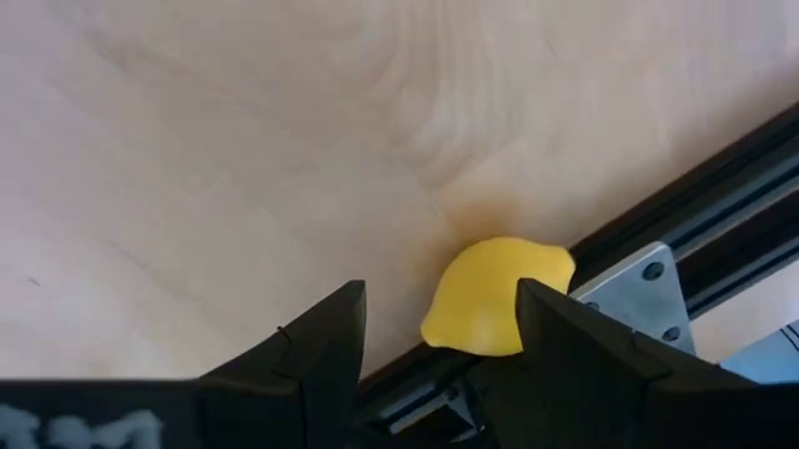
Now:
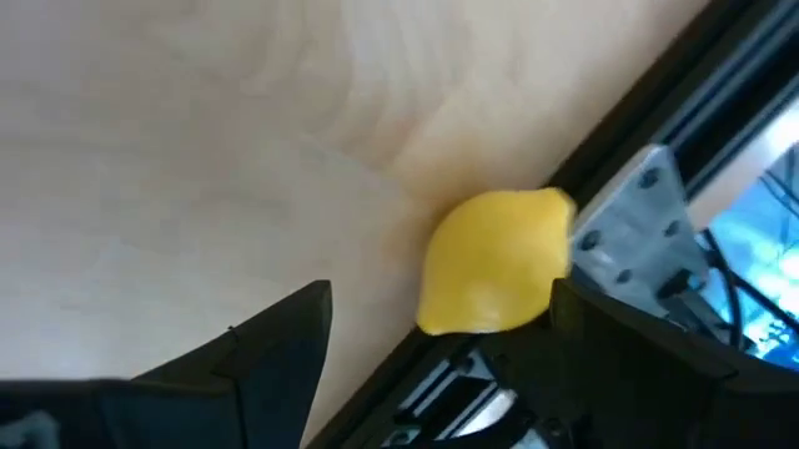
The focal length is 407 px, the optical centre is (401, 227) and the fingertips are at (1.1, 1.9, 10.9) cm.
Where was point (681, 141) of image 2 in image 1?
[687, 253]
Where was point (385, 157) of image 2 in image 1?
[436, 183]
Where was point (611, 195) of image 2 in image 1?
[615, 273]
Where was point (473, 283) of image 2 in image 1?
[476, 309]
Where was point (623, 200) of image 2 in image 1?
[625, 282]
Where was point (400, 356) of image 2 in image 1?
[398, 365]
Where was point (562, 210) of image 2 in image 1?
[567, 268]
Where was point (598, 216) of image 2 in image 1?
[600, 289]
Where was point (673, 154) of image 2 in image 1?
[680, 260]
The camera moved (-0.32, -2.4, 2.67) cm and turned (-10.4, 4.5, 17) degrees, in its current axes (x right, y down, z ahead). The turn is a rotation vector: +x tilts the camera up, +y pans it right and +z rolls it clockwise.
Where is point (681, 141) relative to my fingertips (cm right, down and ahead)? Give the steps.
Match in image 1: (687, 253)
Lens distortion: small
With the camera's turn undone = (687, 253) rotated by (10.4, -4.5, -17) degrees = (632, 102)
Parallax in x = 632 − 681 = -49 px
Pixels from centre = 632 − 401 = 231 px
Depth = (focal length × move right − pixels from centre × move ahead) / parallax = (407 × (-0.32) − 231 × 2.67) / (-49) = (-130.24 − 616.77) / (-49) = -747.01 / (-49) = 15.2 cm
Right of the camera = (x − centre x) × depth / focal length = (681 − 401) × 15.2 / 407 = 10.5 cm
Down from the camera = (y − centre y) × depth / focal length = (141 − 227) × 15.2 / 407 = -3.2 cm
Offset = (right, down, depth) − fingertips = (10.5, -3.2, 15.2) − (1.1, 1.9, 10.9) = (9.4, -5.1, 4.3) cm
Would closing now pinch that exact spot? no
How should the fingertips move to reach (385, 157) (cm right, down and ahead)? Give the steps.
Match in image 1: (436, 183)
Lens distortion: small
With the camera's turn undone = (436, 183) rotated by (10.4, -4.5, -17) degrees = (379, 103)
Parallax in y = 103 − 157 = -54 px
Pixels from centre = 103 − 227 = -124 px
Depth = (focal length × move down − pixels from centre × move ahead) / parallax = (407 × (-2.4) − (-124) × 2.67) / (-54) = (-976.8 − (-331.08)) / (-54) = -645.72 / (-54) = 12.0 cm
Right of the camera = (x − centre x) × depth / focal length = (385 − 401) × 12.0 / 407 = -0.5 cm
Down from the camera = (y − centre y) × depth / focal length = (157 − 227) × 12.0 / 407 = -2.1 cm
Offset = (right, down, depth) − fingertips = (-0.5, -2.1, 12.0) − (1.1, 1.9, 10.9) = (-1.6, -4.0, 1.1) cm
Would closing now pinch that exact spot? no
